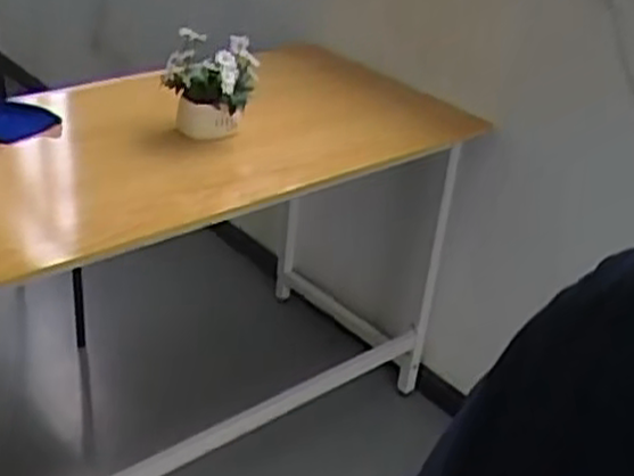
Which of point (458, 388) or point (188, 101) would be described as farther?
point (458, 388)

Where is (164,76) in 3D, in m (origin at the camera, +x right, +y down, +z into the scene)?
(-0.282, -0.298, 1.567)

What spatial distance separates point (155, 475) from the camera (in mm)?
1610

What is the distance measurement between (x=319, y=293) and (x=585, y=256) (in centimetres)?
71.5

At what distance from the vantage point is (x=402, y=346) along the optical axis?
202.8 centimetres

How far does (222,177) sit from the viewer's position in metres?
1.49

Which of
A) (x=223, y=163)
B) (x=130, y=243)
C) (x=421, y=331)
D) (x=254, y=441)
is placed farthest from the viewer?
(x=421, y=331)

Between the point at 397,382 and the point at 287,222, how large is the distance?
18.67 inches

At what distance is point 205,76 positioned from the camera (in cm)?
153.7

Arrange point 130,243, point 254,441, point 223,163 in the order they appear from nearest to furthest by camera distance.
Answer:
point 130,243 → point 223,163 → point 254,441

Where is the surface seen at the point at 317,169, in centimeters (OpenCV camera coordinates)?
(0.0, -11.9, 148.2)

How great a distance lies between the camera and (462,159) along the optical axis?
5.676 feet

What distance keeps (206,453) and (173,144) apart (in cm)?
63.0

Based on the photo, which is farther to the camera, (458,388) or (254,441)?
(458,388)

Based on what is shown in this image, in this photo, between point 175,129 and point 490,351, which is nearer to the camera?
point 175,129

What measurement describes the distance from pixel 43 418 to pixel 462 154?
3.772ft

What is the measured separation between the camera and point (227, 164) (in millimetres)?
1501

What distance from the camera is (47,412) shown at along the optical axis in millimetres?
2009

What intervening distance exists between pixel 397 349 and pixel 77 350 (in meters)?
0.76

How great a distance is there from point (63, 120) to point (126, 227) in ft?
1.39

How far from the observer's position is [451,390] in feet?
7.01

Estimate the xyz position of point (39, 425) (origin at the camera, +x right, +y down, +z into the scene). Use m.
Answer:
(-0.660, 0.445, 2.001)

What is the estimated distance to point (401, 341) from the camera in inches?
79.45
